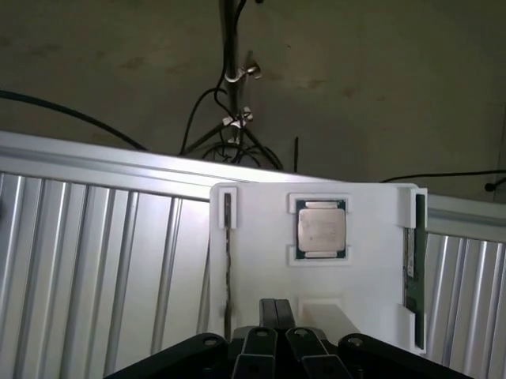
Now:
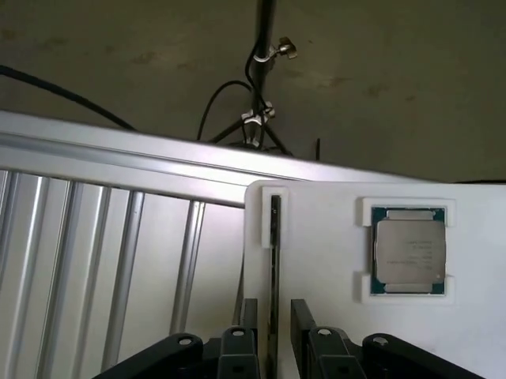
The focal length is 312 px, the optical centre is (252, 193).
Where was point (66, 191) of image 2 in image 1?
[83, 193]
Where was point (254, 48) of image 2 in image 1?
[224, 69]
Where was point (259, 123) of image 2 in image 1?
[238, 126]
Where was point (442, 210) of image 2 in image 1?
[343, 201]
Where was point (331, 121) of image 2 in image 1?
[309, 121]
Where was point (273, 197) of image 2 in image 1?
[225, 194]
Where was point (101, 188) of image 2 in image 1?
[108, 190]
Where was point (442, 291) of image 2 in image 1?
[344, 256]
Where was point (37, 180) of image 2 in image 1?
[62, 185]
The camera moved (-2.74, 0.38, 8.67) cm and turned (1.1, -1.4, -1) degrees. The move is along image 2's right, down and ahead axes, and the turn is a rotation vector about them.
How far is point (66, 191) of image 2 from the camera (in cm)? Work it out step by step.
Same point in image 1: (83, 193)
Lens distortion: small
With the camera's turn undone = (83, 193) rotated by (-1.1, 1.4, 1) degrees = (93, 196)
Parallax in x = 93 − 66 = 27 px
Pixels from centre = 93 − 252 = -159 px
Depth = (focal length × move right − pixels from centre × move ahead) / parallax = (312 × (-2.74) − (-159) × 8.67) / 27 = (-854.88 − (-1378.53)) / 27 = 523.65 / 27 = 19.4 cm
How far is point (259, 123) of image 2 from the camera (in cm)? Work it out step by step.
Same point in image 1: (238, 126)
Lens distortion: small
With the camera's turn undone = (238, 126) rotated by (-1.1, 1.4, 1) degrees = (247, 132)
Parallax in x = 247 − 259 = -12 px
Pixels from centre = 247 − 252 = -5 px
Depth = (focal length × move right − pixels from centre × move ahead) / parallax = (312 × (-2.74) − (-5) × 8.67) / (-12) = (-854.88 − (-43.35)) / (-12) = -811.53 / (-12) = 67.6 cm
